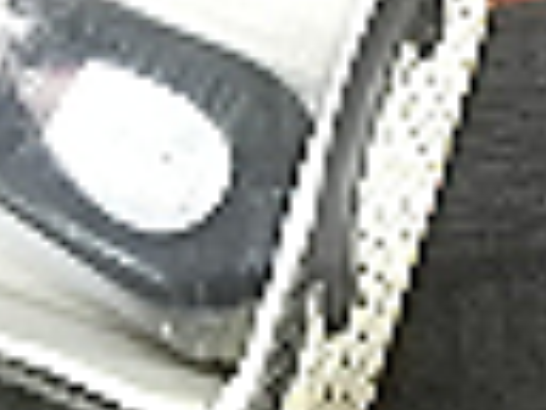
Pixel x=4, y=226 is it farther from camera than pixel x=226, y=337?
yes
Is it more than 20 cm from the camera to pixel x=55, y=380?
yes
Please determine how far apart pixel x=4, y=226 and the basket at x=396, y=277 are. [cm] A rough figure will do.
25
